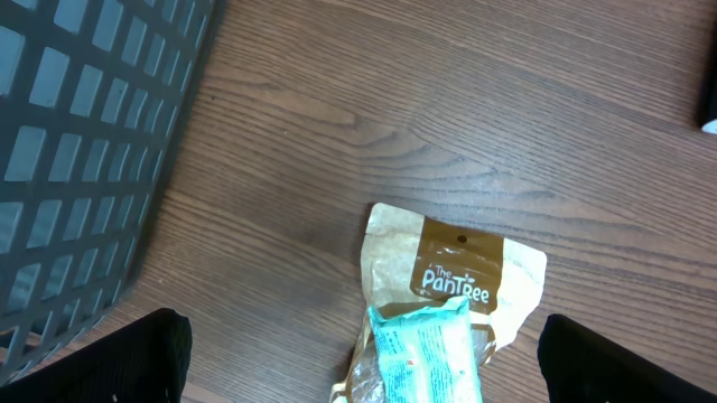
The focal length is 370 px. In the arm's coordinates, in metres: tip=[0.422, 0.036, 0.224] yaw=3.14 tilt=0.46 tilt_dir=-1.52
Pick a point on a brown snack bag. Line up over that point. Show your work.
Brown snack bag: at (431, 261)
Where the gripper would land: (364, 243)
Error right in the picture ≈ 0.052 m
Error up in the picture ≈ -0.012 m
Picture right, in the arm's axes = (cos(yaw), sin(yaw)) = (cos(3.14), sin(3.14)) = (-1.000, 0.002)
Picture up, in the arm's axes = (-sin(yaw), cos(yaw)) = (-0.002, -1.000)
Move = error right × picture right + error up × picture up = 0.052 × (-1.000, 0.002) + (-0.012) × (-0.002, -1.000) = (-0.052, 0.012) m
Goal = tip + move = (0.422, 0.036) + (-0.052, 0.012) = (0.370, 0.048) m
Distance to move = √((-0.052)² + 0.012²) = 0.053 m
Already lined up (within 0.02 m)? 0.053 ≥ 0.02, so no
